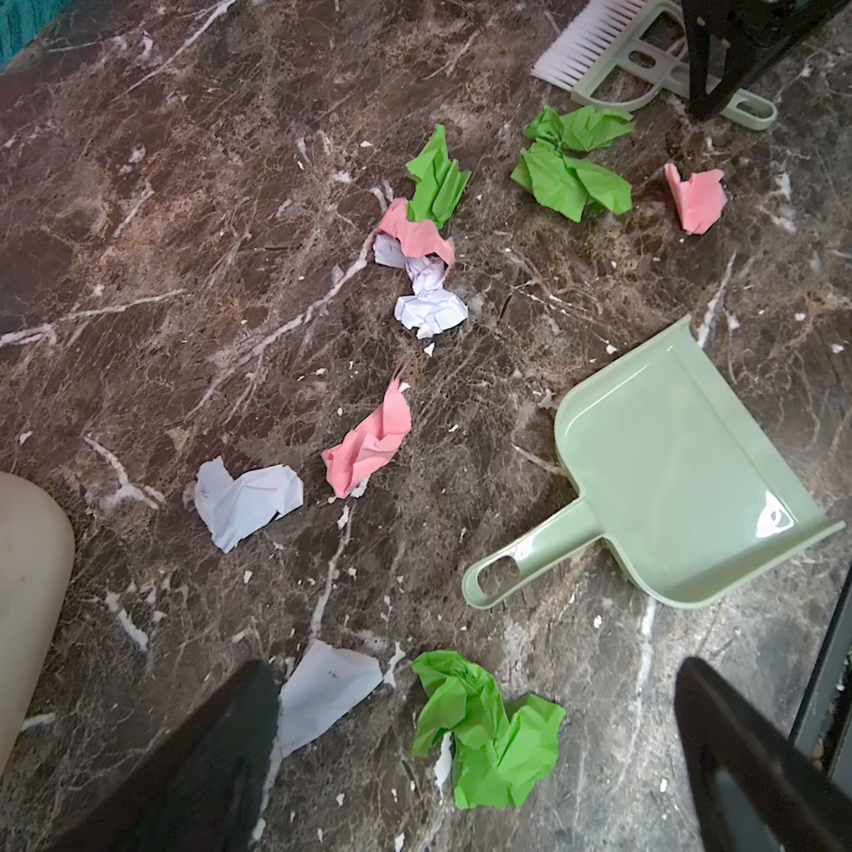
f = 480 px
Question: Measure the sideways offset of the white scrap at column 326, row 689 from the jaws. Tell me briefly.
Answer: Estimate: 0.069 m to the left.

Question: How much farther forward along the gripper's axis is the white scrap at column 326, row 689 than the fingertips? Tell me briefly.
Answer: The white scrap at column 326, row 689: 0.094 m.

